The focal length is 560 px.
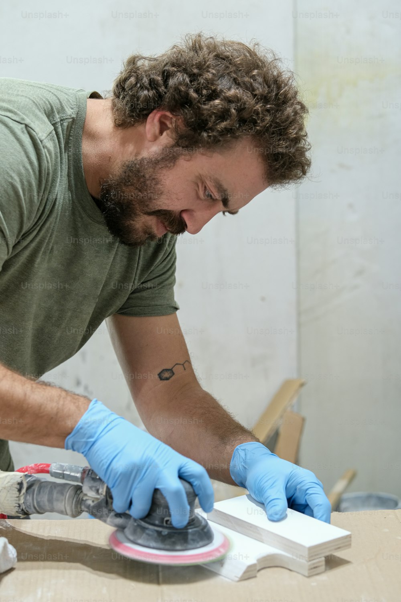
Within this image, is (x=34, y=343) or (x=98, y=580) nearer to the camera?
(x=98, y=580)

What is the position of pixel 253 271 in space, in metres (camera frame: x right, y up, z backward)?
(0.24, 0.14, -2.58)

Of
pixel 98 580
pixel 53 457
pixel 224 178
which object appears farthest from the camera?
pixel 53 457

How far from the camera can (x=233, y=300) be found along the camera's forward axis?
2566 millimetres

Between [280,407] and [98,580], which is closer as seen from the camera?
[98,580]

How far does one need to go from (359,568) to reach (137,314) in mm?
845

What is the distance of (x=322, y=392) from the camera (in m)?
2.77

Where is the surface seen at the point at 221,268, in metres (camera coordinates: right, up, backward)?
(0.10, 0.15, -2.54)

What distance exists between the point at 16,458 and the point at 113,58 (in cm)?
175

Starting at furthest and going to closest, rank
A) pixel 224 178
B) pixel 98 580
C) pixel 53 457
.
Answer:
pixel 53 457 → pixel 224 178 → pixel 98 580

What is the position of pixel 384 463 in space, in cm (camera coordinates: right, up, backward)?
(91, -80, -276)

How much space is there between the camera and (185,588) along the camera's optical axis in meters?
0.94

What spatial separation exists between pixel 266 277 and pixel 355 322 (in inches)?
20.1

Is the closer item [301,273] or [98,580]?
[98,580]

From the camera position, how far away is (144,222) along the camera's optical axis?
1371mm

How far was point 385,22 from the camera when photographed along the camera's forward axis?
2.55 m

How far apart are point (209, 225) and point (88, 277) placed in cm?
117

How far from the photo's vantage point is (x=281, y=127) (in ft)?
4.15

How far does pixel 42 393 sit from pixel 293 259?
1803mm

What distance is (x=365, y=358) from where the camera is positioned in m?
2.74

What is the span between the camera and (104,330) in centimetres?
244

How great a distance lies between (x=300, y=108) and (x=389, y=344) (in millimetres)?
1668

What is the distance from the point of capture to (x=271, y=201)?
101 inches
